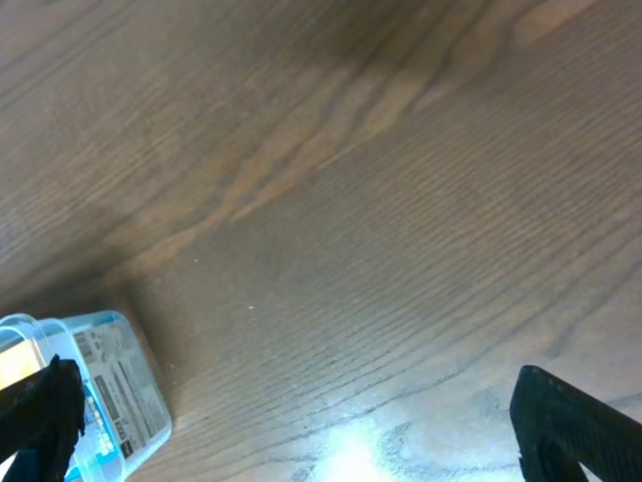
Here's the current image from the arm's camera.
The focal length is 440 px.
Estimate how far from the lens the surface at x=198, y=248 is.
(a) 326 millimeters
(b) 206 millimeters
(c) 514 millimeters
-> (a) 326 millimeters
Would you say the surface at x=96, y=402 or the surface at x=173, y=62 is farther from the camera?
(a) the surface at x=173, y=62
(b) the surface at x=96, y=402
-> (a) the surface at x=173, y=62
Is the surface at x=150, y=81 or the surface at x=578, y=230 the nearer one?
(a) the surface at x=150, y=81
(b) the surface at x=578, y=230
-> (b) the surface at x=578, y=230
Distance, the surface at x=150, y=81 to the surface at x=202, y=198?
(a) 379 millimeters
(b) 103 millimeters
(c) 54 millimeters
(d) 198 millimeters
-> (b) 103 millimeters
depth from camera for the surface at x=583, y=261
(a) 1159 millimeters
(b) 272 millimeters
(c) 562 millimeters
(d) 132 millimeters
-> (b) 272 millimeters
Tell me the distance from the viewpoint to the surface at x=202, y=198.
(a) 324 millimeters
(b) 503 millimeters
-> (a) 324 millimeters
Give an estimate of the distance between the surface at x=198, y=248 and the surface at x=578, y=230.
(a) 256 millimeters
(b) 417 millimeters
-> (a) 256 millimeters
